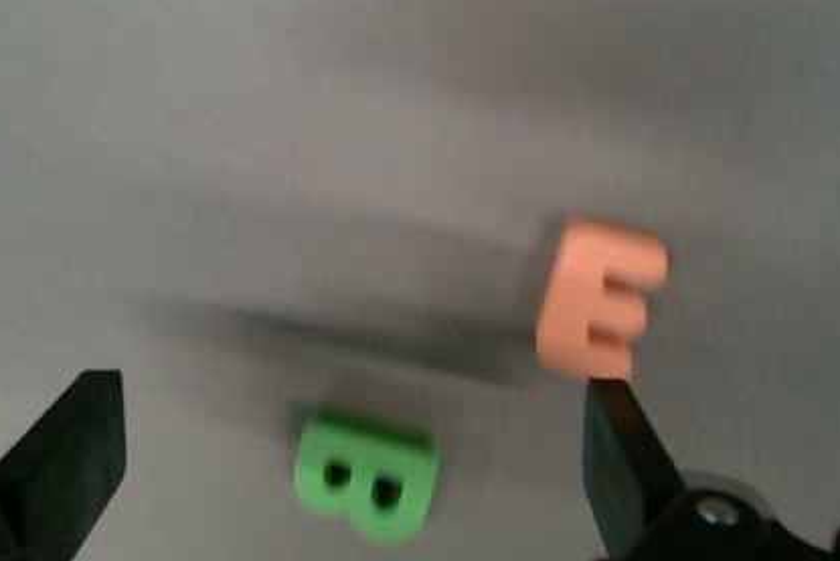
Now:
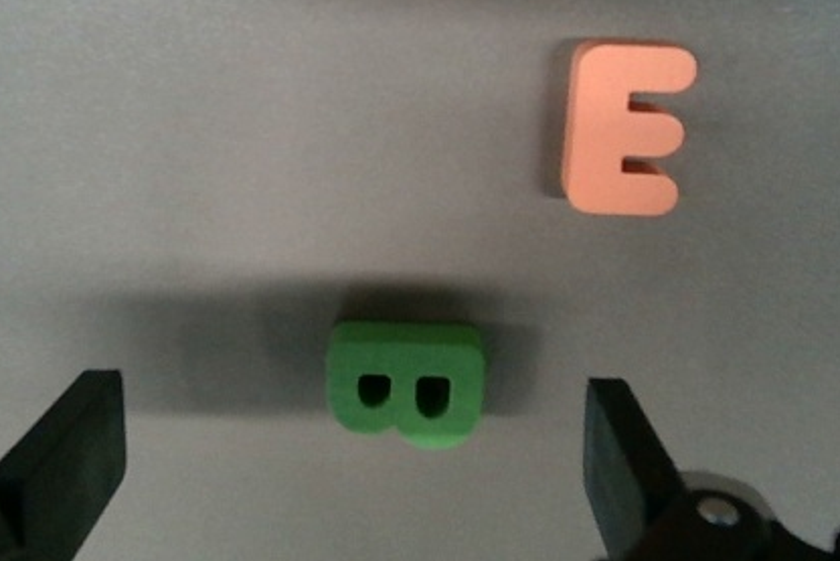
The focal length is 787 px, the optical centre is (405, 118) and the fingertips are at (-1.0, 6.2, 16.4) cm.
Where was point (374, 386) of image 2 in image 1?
[337, 471]
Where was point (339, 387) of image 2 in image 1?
[306, 467]
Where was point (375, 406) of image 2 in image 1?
[335, 490]
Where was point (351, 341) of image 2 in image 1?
[326, 426]
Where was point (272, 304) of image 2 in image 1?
[268, 373]
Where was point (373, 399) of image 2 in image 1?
[334, 484]
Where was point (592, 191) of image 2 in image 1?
[557, 346]
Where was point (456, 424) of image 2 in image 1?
[401, 524]
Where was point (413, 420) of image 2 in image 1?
[365, 511]
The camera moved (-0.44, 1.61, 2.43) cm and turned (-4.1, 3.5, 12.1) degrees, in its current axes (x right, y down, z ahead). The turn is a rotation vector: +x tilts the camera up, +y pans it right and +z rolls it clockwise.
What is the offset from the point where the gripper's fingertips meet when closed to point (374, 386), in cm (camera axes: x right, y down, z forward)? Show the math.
Same point in image 1: (337, 471)
Lens distortion: small
With the camera's turn undone = (337, 471) rotated by (4.1, -3.5, -12.1) degrees = (359, 418)
Disparity in y = 418 - 386 = 32 px
Pixels from centre = 418 - 118 = 300 px
Depth = (focal length * move down - pixels from centre * move ahead) / disparity = (787 * 1.61 - 300 * 2.43) / 32 = (1267.07 - 729) / 32 = 538.07 / 32 = 16.8 cm
Right of the camera = (x - centre x) * depth / focal length = (374 - 405) * 16.8 / 787 = -0.7 cm
Down from the camera = (y - centre y) * depth / focal length = (386 - 118) * 16.8 / 787 = 5.7 cm
From the fingertips = (right, down, depth) - fingertips = (-0.7, 5.7, 16.8) - (-1.0, 6.2, 16.4) = (0.3, -0.5, 0.4) cm
Would closing now pinch that exact spot? maybe
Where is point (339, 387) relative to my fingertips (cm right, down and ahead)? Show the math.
Same point in image 1: (306, 467)
Lens distortion: small
With the camera's turn undone = (306, 467) rotated by (4.1, -3.5, -12.1) degrees = (329, 421)
Disparity in y = 421 - 387 = 34 px
Pixels from centre = 421 - 118 = 303 px
Depth = (focal length * move down - pixels from centre * move ahead) / disparity = (787 * 1.61 - 303 * 2.43) / 34 = (1267.07 - 736.29) / 34 = 530.78 / 34 = 15.6 cm
Right of the camera = (x - centre x) * depth / focal length = (339 - 405) * 15.6 / 787 = -1.3 cm
Down from the camera = (y - centre y) * depth / focal length = (387 - 118) * 15.6 / 787 = 5.3 cm
From the fingertips = (right, down, depth) - fingertips = (-1.3, 5.3, 15.6) - (-1.0, 6.2, 16.4) = (-0.3, -0.9, -0.8) cm
Would closing now pinch that exact spot? yes
